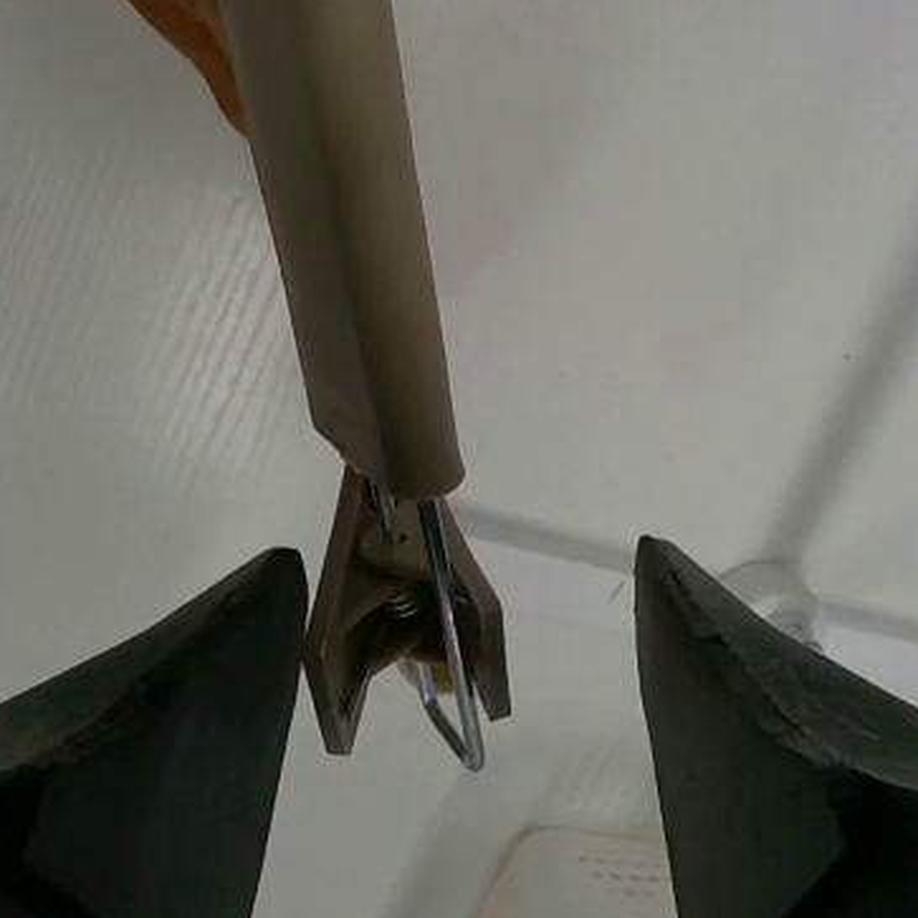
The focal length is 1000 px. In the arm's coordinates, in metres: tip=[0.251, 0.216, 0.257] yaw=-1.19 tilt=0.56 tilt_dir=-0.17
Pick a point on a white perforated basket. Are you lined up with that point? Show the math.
White perforated basket: pixel (575, 901)
Going straight down, the gripper lands at: (468, 558)
Error right in the image ≈ 0.090 m
Error up in the image ≈ -0.284 m
Image right, in the arm's axes = (cos(yaw), sin(yaw)) = (cos(-1.19), sin(-1.19)) = (0.372, -0.928)
Image up, in the arm's axes = (-sin(yaw), cos(yaw)) = (0.928, 0.372)
Move = error right × image right + error up × image up = 0.090 × (0.372, -0.928) + (-0.284) × (0.928, 0.372) = (-0.230, -0.189) m
Target = tip + move = (0.251, 0.216) + (-0.230, -0.189) = (0.021, 0.027) m
Distance to move = √((-0.230)² + (-0.189)²) = 0.298 m
Lined up (within 0.02 m)? 0.298 ≥ 0.02, so no
